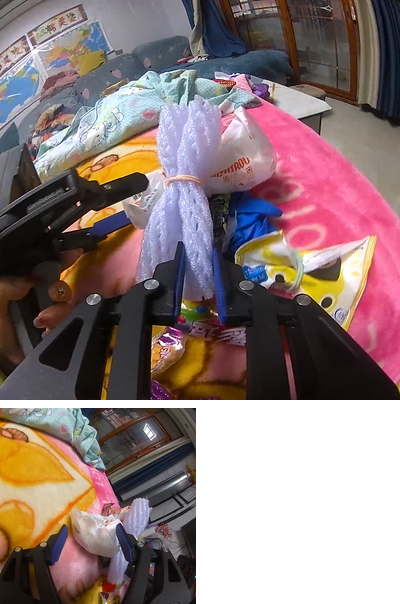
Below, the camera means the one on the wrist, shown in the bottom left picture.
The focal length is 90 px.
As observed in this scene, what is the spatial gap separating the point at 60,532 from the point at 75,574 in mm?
68

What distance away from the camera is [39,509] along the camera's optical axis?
10.1 centimetres

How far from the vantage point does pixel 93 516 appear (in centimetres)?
12.7

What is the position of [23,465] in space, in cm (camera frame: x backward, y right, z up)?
(-9.6, -11.0, 6.0)

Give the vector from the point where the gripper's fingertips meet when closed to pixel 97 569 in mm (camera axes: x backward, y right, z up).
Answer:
(-7, 11, -80)

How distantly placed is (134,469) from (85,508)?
191.1cm

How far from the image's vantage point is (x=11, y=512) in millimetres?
67

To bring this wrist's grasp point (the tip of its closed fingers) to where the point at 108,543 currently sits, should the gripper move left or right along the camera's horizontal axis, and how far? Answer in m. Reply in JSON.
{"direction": "right", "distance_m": 0.024}

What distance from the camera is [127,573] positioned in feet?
0.357

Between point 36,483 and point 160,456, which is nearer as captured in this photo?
point 36,483

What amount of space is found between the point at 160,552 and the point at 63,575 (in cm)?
11.2

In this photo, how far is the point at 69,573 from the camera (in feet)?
0.312

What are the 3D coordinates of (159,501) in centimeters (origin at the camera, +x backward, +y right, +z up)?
(-165.6, 132.2, 9.5)

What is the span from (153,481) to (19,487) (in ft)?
7.515

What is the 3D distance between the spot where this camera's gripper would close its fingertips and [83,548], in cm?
3.7

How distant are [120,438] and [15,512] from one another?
2.502 meters

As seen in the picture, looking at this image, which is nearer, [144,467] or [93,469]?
[93,469]

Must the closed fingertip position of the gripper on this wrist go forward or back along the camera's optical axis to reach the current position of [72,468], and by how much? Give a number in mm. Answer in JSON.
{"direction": "forward", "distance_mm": 71}

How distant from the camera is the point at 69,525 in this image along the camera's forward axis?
133 mm

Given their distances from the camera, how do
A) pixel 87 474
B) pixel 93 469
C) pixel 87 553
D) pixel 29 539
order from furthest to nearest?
pixel 93 469 → pixel 87 474 → pixel 87 553 → pixel 29 539

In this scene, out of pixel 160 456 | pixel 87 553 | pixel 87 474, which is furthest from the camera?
pixel 160 456

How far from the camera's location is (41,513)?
0.102 m

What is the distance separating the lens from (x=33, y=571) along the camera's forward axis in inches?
2.42

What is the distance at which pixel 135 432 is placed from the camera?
1.614 m

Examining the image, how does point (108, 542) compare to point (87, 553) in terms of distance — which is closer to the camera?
point (108, 542)

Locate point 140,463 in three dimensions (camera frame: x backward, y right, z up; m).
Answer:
(-1.659, 0.903, 0.877)

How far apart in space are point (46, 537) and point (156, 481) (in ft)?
7.551
